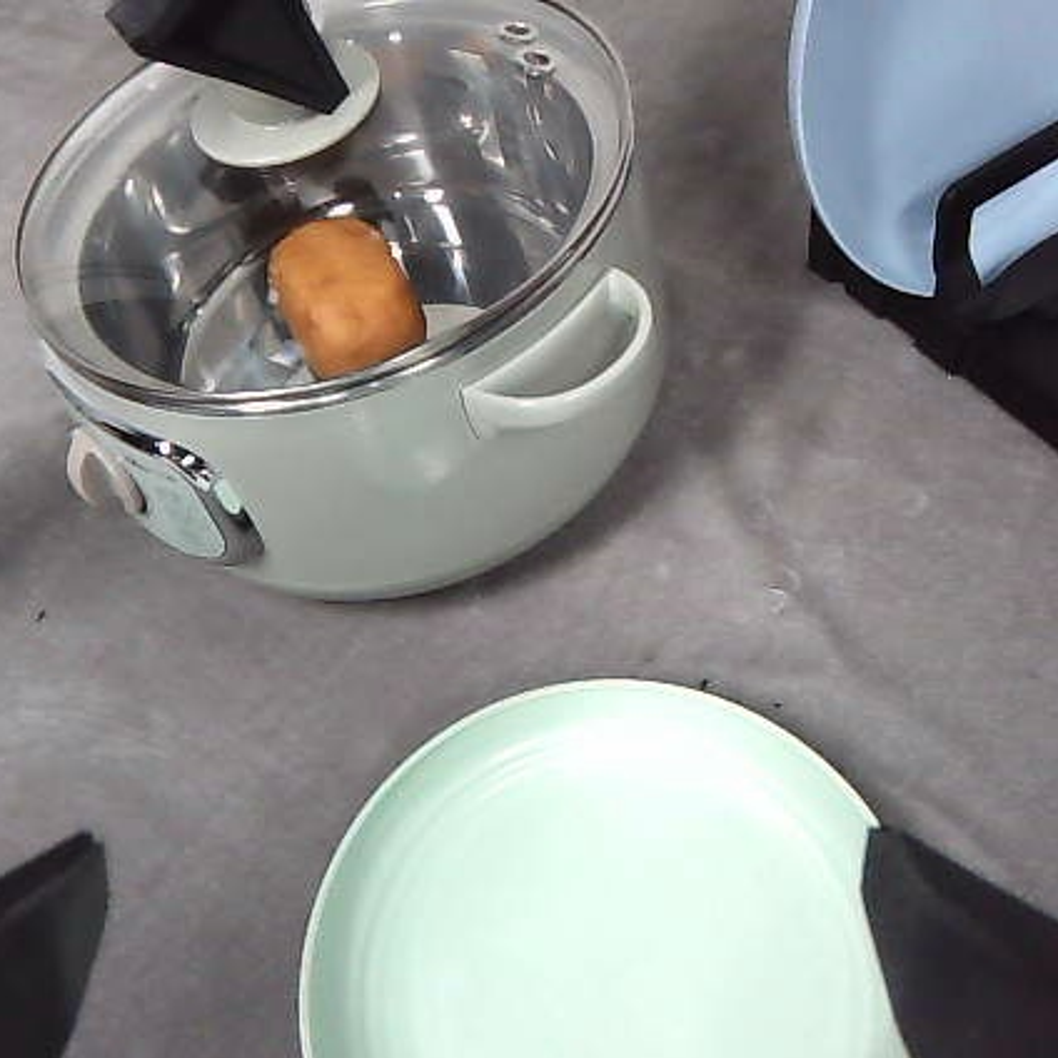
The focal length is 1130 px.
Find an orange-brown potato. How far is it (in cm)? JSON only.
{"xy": [345, 298], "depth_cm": 44.5}
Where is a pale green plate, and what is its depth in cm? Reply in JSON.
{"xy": [595, 974], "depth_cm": 37.5}
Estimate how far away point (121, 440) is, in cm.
40.1
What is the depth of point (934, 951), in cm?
10.8
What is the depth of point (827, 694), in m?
0.418
